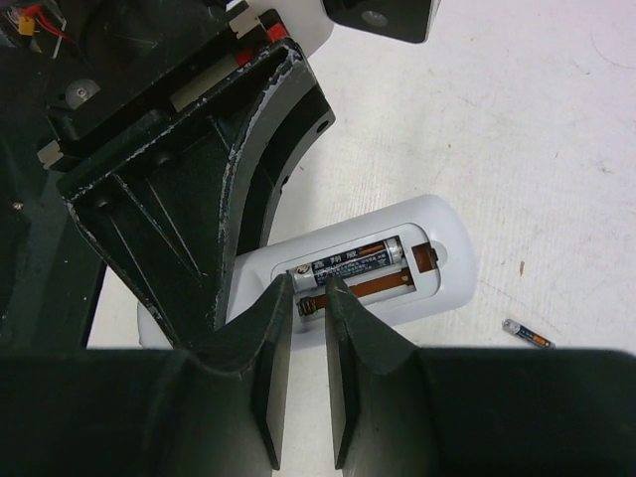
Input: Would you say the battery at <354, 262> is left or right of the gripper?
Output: right
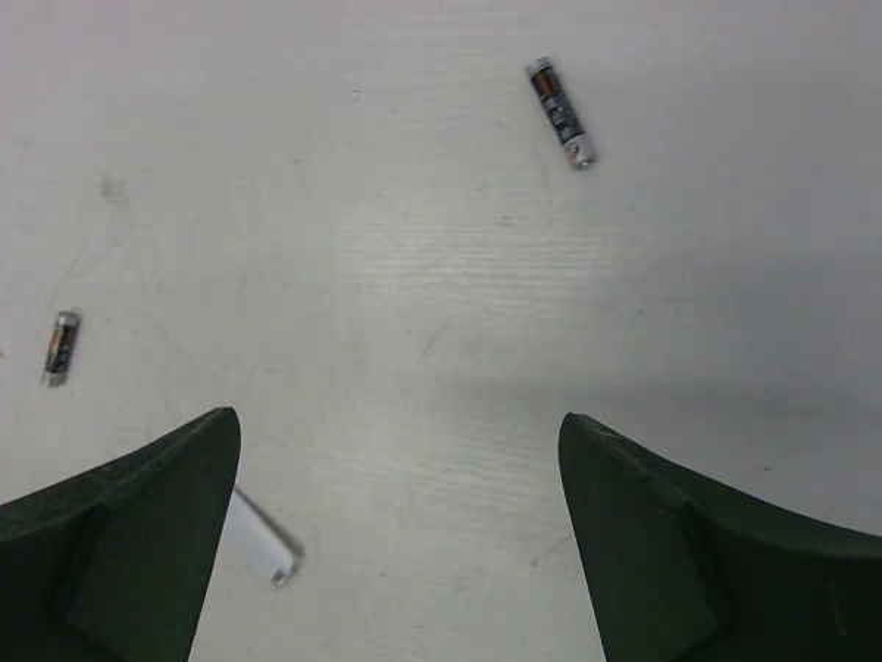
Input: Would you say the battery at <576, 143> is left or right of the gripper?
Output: right
